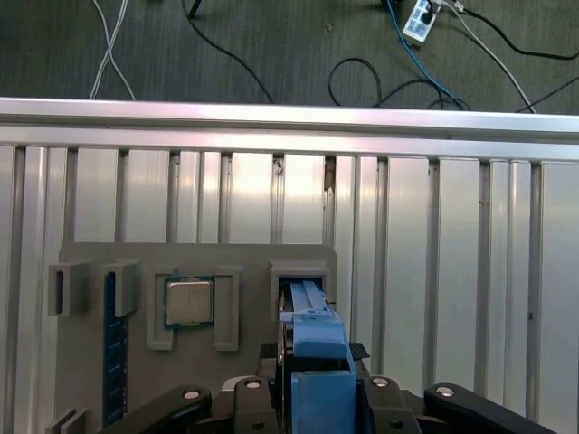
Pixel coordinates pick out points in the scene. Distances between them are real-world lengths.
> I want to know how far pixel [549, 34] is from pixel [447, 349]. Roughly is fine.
132 centimetres
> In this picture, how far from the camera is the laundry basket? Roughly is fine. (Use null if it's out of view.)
null
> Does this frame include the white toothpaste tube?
No
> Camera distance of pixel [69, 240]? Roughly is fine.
28 centimetres
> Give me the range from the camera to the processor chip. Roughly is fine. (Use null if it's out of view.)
26 centimetres
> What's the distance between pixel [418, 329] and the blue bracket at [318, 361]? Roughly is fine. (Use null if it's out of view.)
18 centimetres
